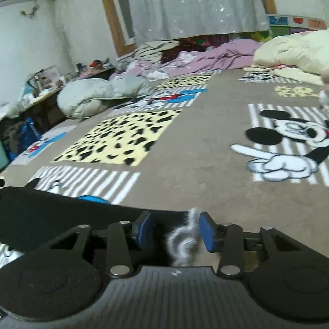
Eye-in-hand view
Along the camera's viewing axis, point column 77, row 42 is 173 centimeters out.
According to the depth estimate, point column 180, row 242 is 14 centimeters from the camera.
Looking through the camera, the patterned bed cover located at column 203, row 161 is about 27 centimeters away.
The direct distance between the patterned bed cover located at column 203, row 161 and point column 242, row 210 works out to 11 centimeters.
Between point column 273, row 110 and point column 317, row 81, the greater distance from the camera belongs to point column 317, row 81.
